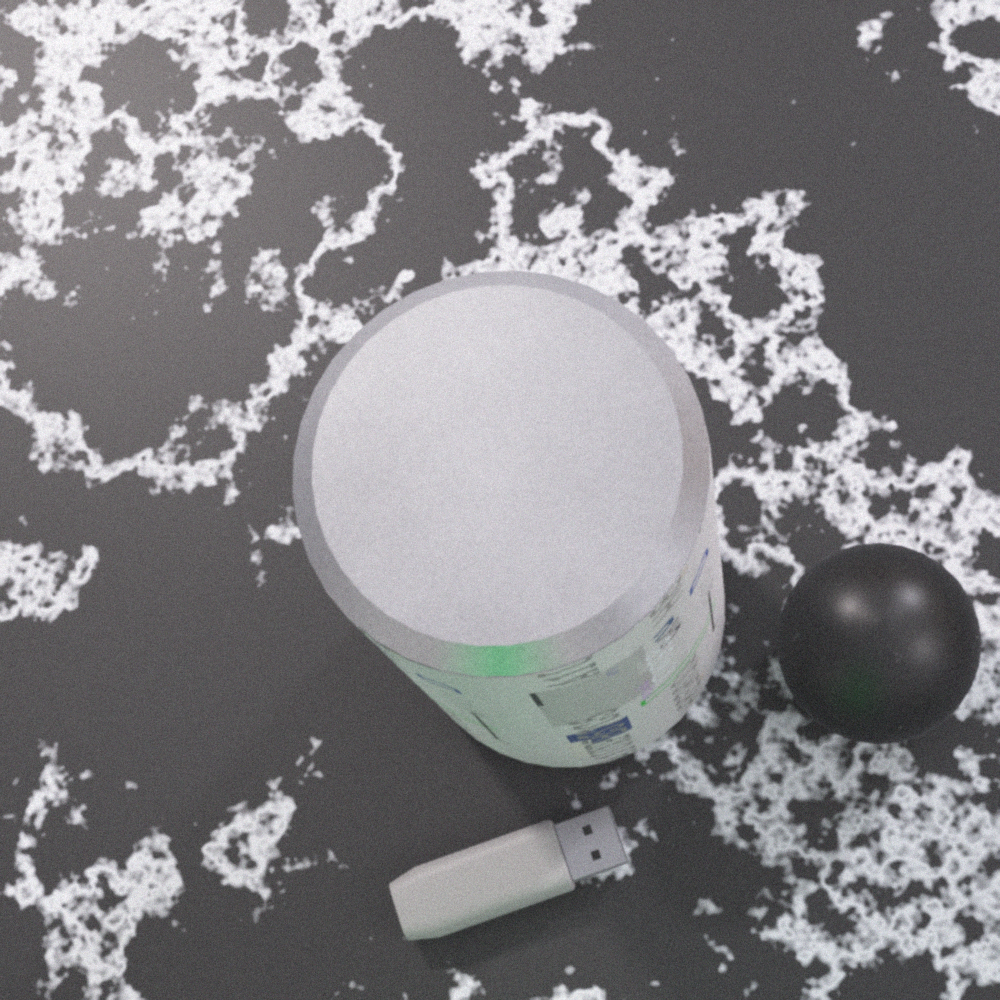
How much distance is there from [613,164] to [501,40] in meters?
0.04

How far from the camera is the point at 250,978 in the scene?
0.42 m

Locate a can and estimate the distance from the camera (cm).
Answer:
[520, 512], 30.7 cm

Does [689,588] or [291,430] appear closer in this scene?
[689,588]

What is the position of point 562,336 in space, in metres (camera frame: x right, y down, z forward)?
(0.010, -0.026, 0.313)

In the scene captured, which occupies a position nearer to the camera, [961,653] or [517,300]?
[517,300]

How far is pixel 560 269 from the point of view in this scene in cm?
44.6

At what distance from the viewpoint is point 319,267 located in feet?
1.49

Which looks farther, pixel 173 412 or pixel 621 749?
pixel 173 412

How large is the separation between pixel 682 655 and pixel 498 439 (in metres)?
0.07

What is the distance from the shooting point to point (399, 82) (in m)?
0.46

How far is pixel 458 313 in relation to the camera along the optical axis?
316mm

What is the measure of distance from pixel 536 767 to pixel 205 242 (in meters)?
0.14

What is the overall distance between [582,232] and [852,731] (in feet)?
0.43

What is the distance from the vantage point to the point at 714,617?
37.9cm

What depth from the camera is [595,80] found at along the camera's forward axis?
45.7cm

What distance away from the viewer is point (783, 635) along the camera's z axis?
15.45 inches

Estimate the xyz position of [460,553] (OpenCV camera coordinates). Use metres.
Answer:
(-0.006, 0.008, 0.306)
